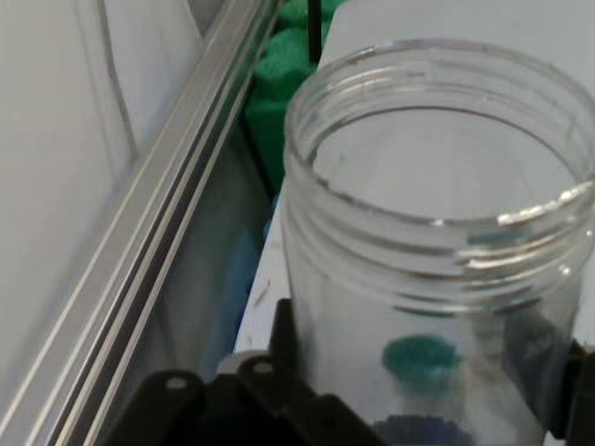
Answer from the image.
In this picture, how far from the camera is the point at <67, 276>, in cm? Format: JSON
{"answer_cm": 66.0}
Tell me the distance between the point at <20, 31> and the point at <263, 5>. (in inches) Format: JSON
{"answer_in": 17.6}
